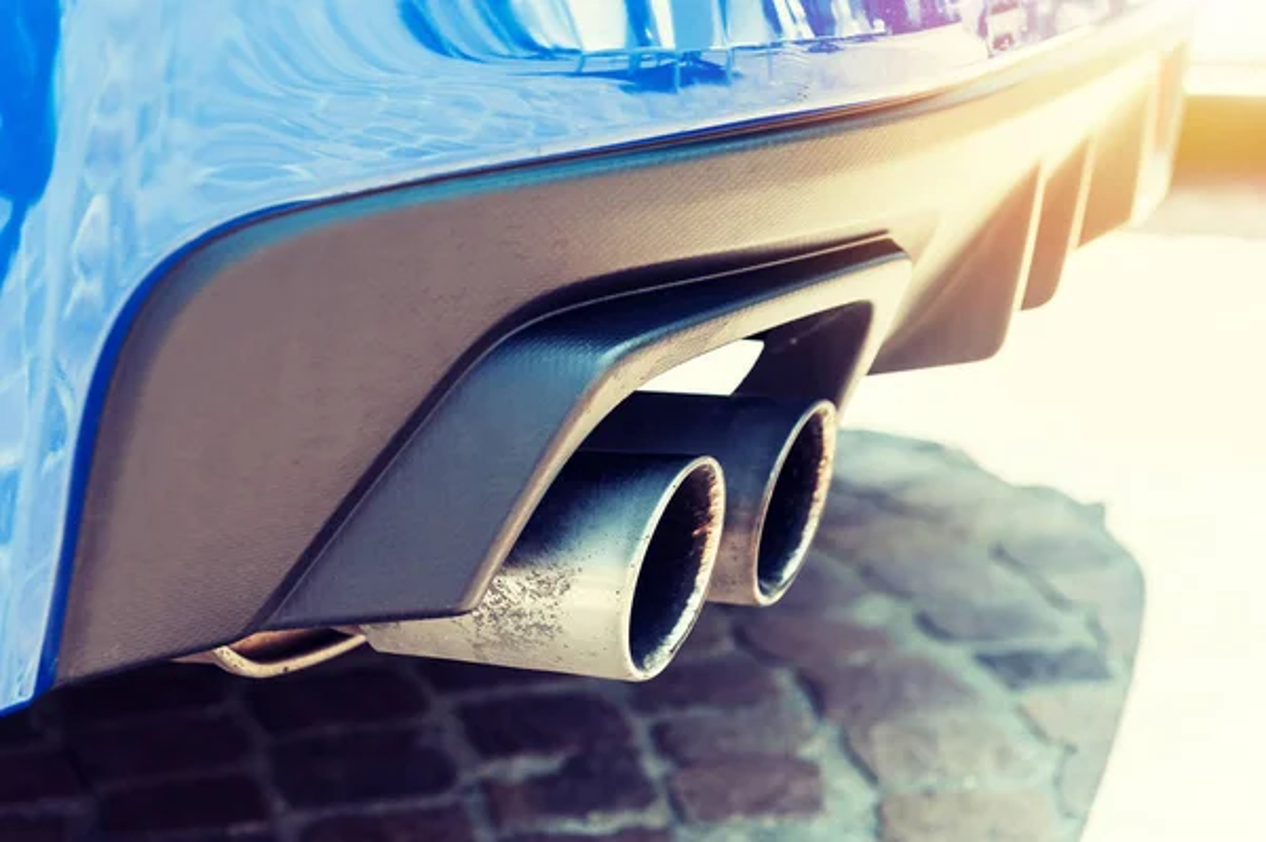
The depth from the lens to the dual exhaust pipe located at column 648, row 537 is 95.2 centimeters.
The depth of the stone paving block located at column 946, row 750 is 122.7 centimeters.
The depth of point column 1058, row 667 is 132.2 centimeters.
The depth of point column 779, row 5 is 92.9 centimeters.
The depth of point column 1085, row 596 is 142.1 centimeters.
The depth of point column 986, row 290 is 129.4 centimeters.
